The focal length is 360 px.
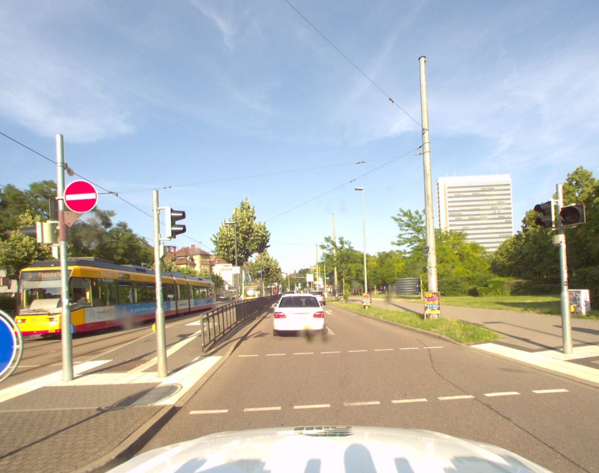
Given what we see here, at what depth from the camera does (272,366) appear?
7.19 meters

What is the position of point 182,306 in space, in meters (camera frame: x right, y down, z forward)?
(-9.09, 5.45, 27.88)

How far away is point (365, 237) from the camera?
84.8 ft

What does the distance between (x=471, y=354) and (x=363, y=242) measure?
18.3 metres

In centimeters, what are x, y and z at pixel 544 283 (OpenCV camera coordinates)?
(2535, 474, 3546)

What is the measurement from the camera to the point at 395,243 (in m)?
35.2

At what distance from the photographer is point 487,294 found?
33598mm

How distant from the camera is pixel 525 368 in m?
6.04

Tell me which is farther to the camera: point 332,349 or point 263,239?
point 263,239

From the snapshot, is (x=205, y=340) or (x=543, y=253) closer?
(x=205, y=340)

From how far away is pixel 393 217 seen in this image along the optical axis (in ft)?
111

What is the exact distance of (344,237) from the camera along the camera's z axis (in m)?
38.0

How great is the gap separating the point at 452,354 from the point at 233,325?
8.96 m

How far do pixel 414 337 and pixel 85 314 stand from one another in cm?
1328

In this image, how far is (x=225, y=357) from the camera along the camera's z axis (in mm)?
8231

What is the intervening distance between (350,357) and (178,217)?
4.71 metres

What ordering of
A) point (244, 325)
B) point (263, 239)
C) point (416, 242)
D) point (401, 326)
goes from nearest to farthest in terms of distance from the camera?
point (401, 326), point (244, 325), point (263, 239), point (416, 242)

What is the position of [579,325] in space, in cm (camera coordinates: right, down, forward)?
(833, 258, 996)

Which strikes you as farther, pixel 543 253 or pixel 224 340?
pixel 543 253

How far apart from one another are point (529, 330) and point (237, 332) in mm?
9268

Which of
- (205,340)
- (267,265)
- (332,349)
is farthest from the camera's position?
(267,265)

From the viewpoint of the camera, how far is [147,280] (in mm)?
21603

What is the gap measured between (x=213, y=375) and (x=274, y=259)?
34.6 metres
